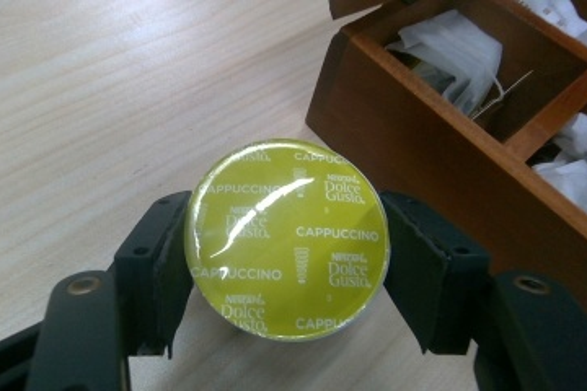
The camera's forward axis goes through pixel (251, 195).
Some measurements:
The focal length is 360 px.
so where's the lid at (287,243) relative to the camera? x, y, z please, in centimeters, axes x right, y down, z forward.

[0.8, 1.0, 7.8]

